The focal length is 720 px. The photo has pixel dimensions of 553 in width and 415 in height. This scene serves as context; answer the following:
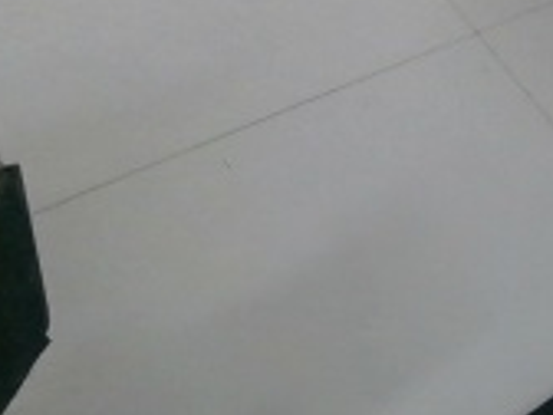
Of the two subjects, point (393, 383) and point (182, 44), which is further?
point (182, 44)

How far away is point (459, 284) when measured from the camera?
19.3cm

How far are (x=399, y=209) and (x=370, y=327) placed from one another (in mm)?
38

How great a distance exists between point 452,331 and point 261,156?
2.81 inches

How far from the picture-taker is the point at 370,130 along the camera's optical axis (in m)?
0.214

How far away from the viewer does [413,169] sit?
0.687ft

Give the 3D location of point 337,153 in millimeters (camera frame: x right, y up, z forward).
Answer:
(18, 16, 208)

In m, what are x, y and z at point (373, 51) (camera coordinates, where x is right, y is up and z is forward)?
(0.031, 0.050, 0.231)

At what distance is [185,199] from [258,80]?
47 millimetres

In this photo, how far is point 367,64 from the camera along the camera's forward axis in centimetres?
22.7

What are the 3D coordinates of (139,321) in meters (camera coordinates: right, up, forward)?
(-0.033, -0.028, 0.174)

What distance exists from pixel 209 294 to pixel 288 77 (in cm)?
7.5

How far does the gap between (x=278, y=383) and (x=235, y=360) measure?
0.039ft

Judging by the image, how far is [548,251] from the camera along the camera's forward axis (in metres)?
0.202

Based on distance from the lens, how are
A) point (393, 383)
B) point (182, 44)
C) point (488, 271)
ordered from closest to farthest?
point (393, 383)
point (488, 271)
point (182, 44)

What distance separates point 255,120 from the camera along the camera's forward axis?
0.209 metres

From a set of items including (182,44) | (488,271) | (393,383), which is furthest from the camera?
(182,44)

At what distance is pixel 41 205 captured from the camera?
0.609ft

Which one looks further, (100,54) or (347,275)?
(100,54)

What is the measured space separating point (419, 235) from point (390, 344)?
0.034 m

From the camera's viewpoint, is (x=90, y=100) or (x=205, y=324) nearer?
(x=205, y=324)

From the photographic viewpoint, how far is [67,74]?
207 mm

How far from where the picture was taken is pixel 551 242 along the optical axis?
0.205 m
